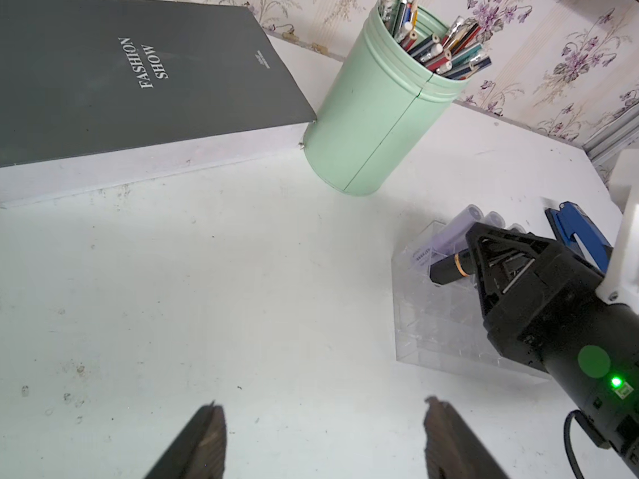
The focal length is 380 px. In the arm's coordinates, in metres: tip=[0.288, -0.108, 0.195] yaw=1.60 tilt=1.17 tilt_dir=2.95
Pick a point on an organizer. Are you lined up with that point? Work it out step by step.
Organizer: pixel (433, 335)
Going straight down, the gripper lands at: (185, 474)
Error right in the picture ≈ 0.203 m
Error up in the picture ≈ 0.109 m
Picture right, in the arm's axes = (cos(yaw), sin(yaw)) = (cos(1.60), sin(1.60)) = (-0.029, 1.000)
Picture up, in the arm's axes = (-sin(yaw), cos(yaw)) = (-1.000, -0.029)
Move = error right × picture right + error up × picture up = 0.203 × (-0.029, 1.000) + 0.109 × (-1.000, -0.029) = (-0.115, 0.200) m
Goal = tip + move = (0.288, -0.108) + (-0.115, 0.200) = (0.173, 0.092) m
Length of the move = √((-0.115)² + 0.200²) = 0.231 m
Lined up (within 0.02 m)? 0.231 ≥ 0.02, so no
